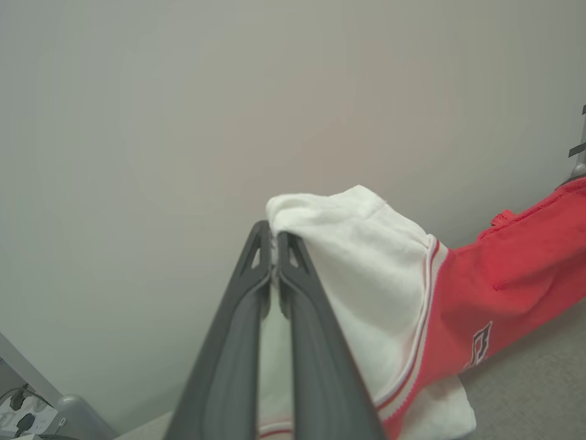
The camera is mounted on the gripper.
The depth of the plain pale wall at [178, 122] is 37 cm.
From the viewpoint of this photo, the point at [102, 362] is 47 cm away.
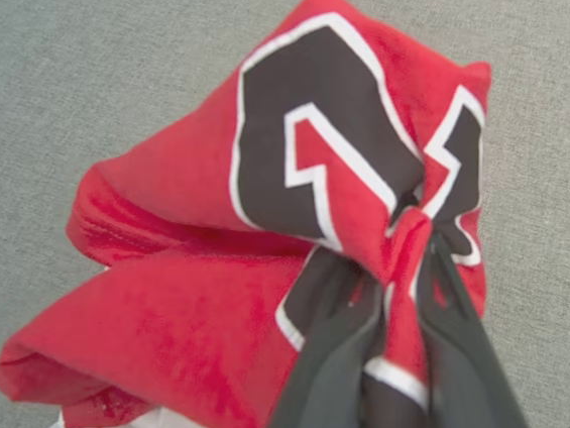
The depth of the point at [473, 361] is 7 cm.
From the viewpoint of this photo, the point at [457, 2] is 31 cm away.
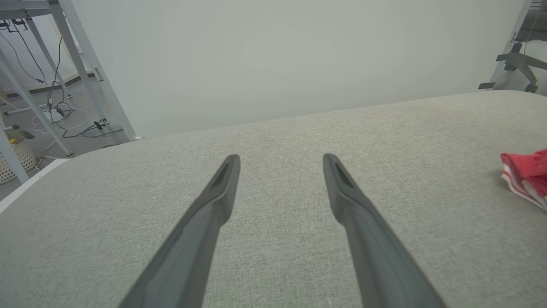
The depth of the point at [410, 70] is 63 cm.
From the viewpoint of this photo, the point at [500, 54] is 63 cm away.
